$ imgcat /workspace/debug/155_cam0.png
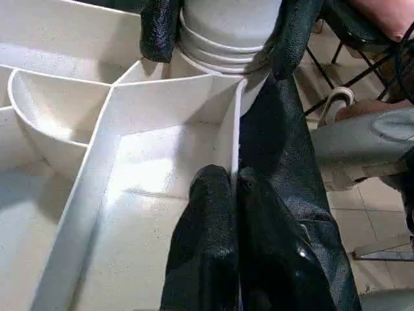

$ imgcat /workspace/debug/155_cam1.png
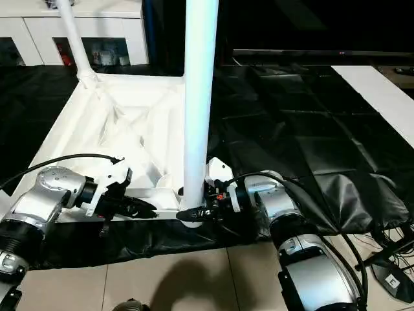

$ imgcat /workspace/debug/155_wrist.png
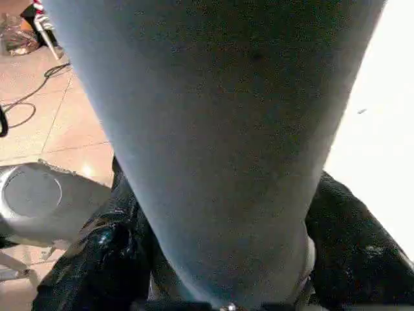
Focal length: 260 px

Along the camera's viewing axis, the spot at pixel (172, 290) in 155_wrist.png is 3.4 inches out.
